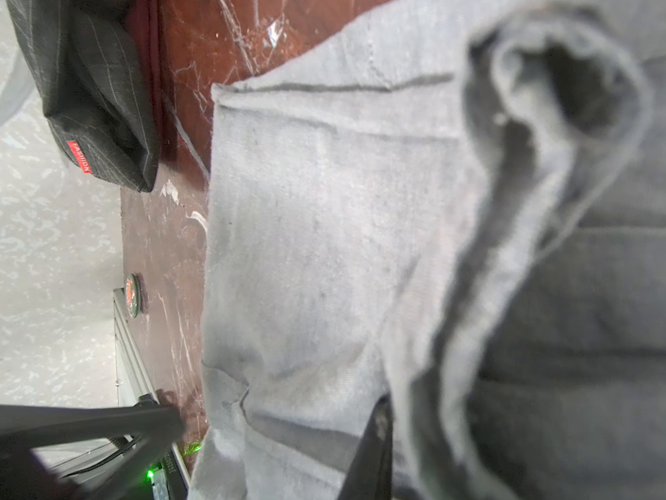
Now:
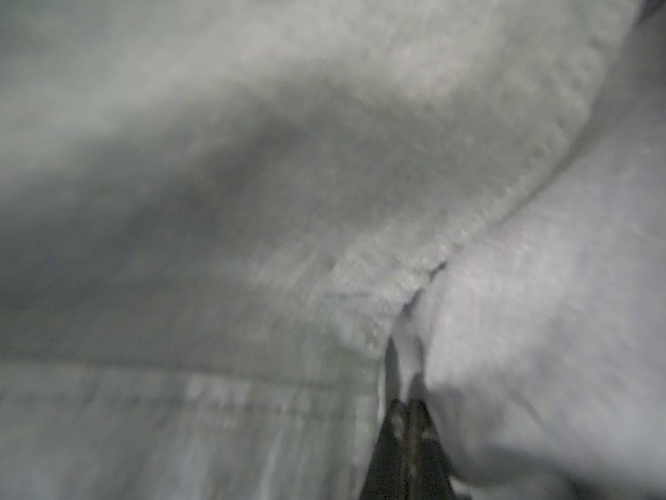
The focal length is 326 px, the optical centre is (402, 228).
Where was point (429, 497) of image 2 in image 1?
on the gripper
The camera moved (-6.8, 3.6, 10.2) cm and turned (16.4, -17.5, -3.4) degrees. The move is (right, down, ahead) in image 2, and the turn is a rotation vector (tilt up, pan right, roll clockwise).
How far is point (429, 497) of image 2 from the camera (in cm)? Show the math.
Match in image 1: it moves with the camera, so can't triangulate
Depth by eye ≈ 6.1 cm
